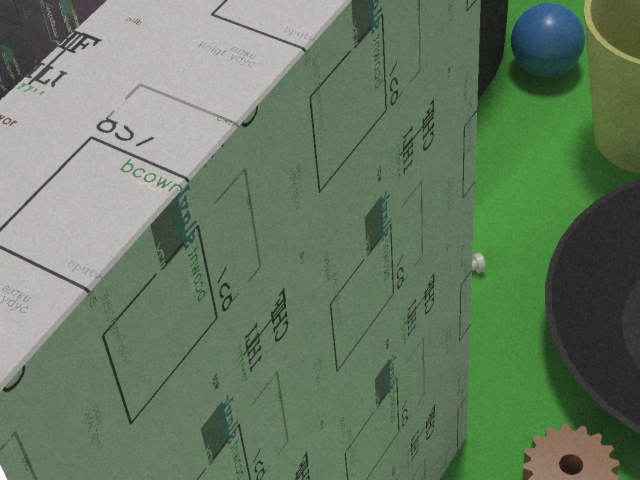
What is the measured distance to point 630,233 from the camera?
25.42 inches

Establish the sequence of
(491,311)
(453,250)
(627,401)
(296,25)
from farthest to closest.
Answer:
(491,311) > (627,401) > (453,250) > (296,25)

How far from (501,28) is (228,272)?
0.432m

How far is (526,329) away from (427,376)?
0.136m

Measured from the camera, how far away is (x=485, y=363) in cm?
61.8

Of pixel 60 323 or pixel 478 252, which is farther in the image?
pixel 478 252

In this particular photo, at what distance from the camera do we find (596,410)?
0.598 metres

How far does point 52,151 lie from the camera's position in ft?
0.988

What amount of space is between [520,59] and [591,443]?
24.5 centimetres

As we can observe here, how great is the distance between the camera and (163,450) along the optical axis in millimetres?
333

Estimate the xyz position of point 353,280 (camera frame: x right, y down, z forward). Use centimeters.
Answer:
(1.0, 1.2, 40.2)

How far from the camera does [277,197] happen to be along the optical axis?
13.19 inches

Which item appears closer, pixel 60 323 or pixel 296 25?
pixel 60 323

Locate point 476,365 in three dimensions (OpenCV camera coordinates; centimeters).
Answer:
(7.2, 5.8, 61.8)

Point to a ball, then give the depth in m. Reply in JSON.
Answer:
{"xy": [547, 40], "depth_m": 0.710}

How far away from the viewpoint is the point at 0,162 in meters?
0.300

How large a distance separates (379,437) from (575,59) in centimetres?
31.3

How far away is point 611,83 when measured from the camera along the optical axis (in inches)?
25.39
